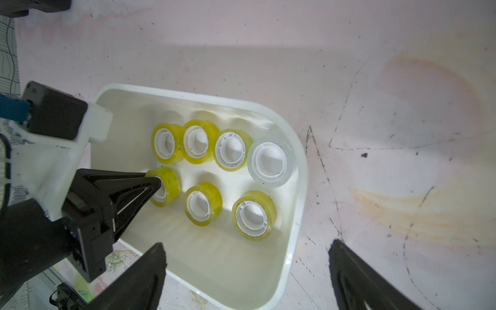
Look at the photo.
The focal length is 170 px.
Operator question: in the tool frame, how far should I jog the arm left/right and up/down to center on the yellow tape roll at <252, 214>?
Right: 0.007 meters / down: 0.063 meters.

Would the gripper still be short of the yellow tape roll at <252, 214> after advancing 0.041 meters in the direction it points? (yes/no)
Yes.

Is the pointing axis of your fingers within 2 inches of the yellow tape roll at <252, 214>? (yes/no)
No.

